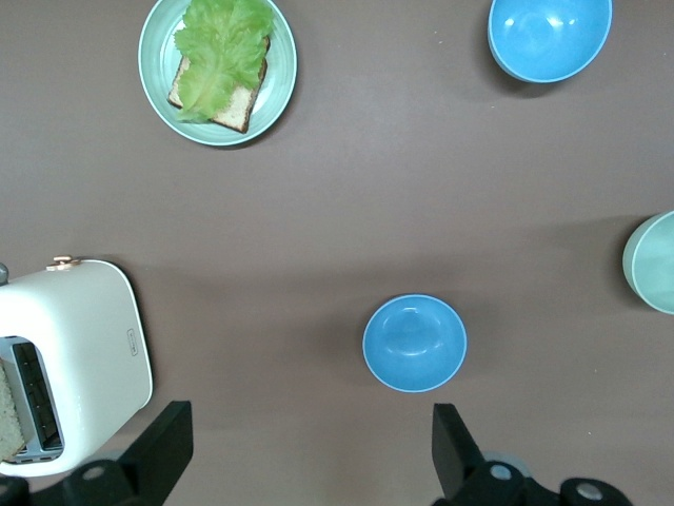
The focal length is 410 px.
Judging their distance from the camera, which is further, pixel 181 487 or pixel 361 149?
pixel 181 487

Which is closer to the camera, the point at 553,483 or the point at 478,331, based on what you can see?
the point at 478,331

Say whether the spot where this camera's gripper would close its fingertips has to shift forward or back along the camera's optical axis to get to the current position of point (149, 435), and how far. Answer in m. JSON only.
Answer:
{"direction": "back", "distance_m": 0.041}

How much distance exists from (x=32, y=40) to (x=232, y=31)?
10.72 inches

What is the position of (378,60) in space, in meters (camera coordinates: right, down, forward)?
(0.048, -0.249, 0.514)

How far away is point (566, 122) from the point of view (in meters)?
0.517

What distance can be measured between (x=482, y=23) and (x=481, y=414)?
0.529 m

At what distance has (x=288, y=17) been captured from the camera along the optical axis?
511 mm

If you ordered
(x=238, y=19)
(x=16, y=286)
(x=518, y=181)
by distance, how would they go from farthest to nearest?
(x=518, y=181) > (x=238, y=19) > (x=16, y=286)

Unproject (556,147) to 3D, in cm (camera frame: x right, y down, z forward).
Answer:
(27.9, -14.3, 52.3)

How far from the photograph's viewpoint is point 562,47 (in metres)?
0.491

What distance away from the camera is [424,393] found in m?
0.593

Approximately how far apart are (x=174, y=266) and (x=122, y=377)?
15.9 cm

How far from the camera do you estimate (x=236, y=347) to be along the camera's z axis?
593 millimetres

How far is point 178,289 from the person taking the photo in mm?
581

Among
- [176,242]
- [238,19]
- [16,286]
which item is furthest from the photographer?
[176,242]

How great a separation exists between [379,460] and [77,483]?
587 millimetres

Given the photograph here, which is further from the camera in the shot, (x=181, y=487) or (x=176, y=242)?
(x=181, y=487)

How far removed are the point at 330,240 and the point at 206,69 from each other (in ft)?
0.859

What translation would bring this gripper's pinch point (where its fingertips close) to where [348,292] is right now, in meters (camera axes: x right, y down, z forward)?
(0.021, -0.014, 0.406)

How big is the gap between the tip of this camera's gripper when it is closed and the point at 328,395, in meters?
0.458

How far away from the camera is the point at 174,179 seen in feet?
1.813

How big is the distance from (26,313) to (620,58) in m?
0.742

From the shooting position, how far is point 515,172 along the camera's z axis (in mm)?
531

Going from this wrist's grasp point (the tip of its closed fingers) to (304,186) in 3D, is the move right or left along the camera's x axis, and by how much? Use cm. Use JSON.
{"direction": "left", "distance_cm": 3.7}

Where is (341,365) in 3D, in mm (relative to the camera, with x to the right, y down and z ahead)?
(2, 156, 590)

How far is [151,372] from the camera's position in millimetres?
599
